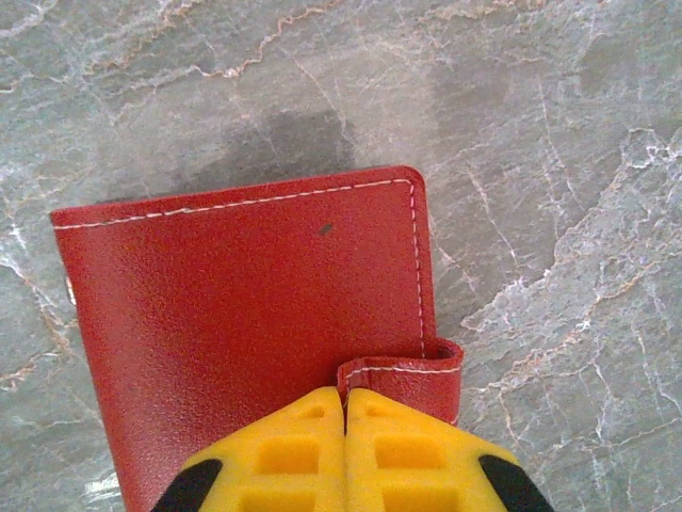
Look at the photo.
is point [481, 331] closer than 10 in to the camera yes
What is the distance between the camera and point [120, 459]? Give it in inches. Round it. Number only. 4
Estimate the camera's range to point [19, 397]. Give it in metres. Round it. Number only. 0.10
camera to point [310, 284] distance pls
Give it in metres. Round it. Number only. 0.10
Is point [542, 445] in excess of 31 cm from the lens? no
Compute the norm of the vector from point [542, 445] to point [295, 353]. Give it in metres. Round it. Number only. 0.08
